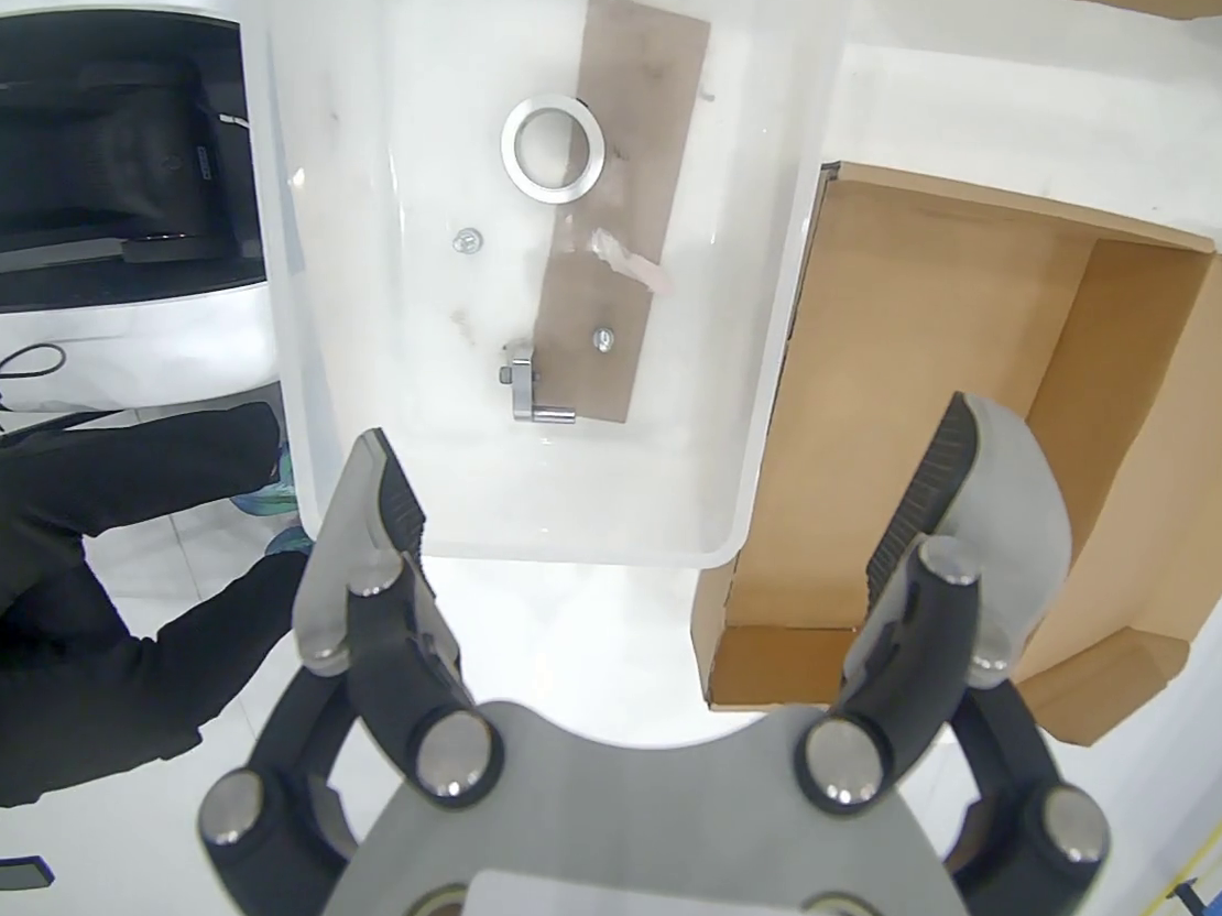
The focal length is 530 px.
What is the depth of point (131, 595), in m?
1.14
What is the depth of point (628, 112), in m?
0.26
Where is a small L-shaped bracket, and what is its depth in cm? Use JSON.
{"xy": [524, 391], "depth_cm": 28.2}
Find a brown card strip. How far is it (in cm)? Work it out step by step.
Pixel: (628, 206)
Endpoints: (578, 414), (650, 8)
Span in the image = √((650 - 578)² + (414 - 8)²) = 412 px
Physical span ≈ 21.0 cm
Depth = focal length × physical span / span in the image = 530 × 21.0 / 412 = 27.0 cm
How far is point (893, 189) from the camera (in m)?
0.23
